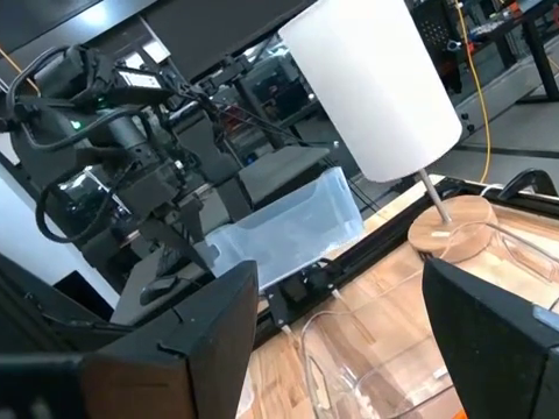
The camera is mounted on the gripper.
What is the distance between the table seen at column 383, row 305 and the surface at column 15, row 243, measured point to point?
approx. 134.6 inches
What's the distance to the table seen at column 383, row 305 from the camera position?
approx. 22.1 inches
How far would I have to move to get from the surface at column 451, row 32 to the surface at column 246, row 318 in a straight line?
approx. 104.1 inches
The surface at column 290, row 359 or the surface at column 358, row 38: which one is farther away from the camera?
the surface at column 290, row 359
how far behind the surface at column 471, row 354, depth-wise, is the surface at column 451, row 32?
approx. 84.8 inches
Distance from camera to the surface at column 246, row 318: does it exceed 6 inches? Reply YES or NO.
NO
